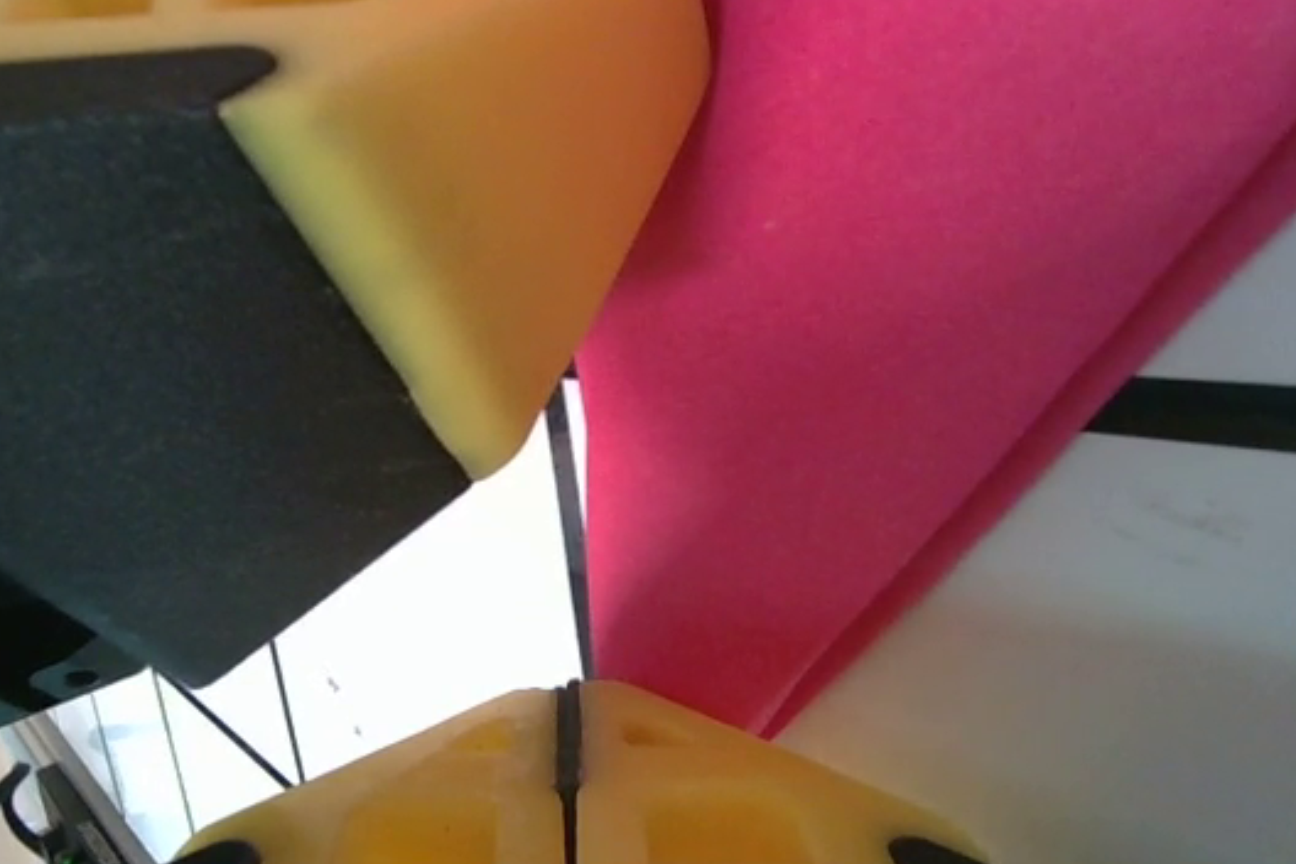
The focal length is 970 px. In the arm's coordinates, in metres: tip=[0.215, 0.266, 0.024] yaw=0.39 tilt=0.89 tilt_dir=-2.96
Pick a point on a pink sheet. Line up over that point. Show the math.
Pink sheet: at (1027, 15)
Spot straight below the gripper: (660, 688)
Error right in the image: about 0.031 m
Error up in the image: about 0.063 m
Image right, in the arm's axes = (cos(yaw), sin(yaw)) = (cos(0.39), sin(0.39)) = (0.925, 0.380)
Image up, in the arm's axes = (-sin(yaw), cos(yaw)) = (-0.380, 0.925)
Move = error right * image right + error up * image up = 0.031 * (0.925, 0.380) + 0.063 * (-0.380, 0.925) = (0.005, 0.070) m
New position = tip + move = (0.215, 0.266) + (0.005, 0.070) = (0.220, 0.336) m
Length of the move = sqrt(0.005^2 + 0.070^2) = 0.070 m
Lined up before moving (within 0.02 m)? 0.070 >= 0.02, so no
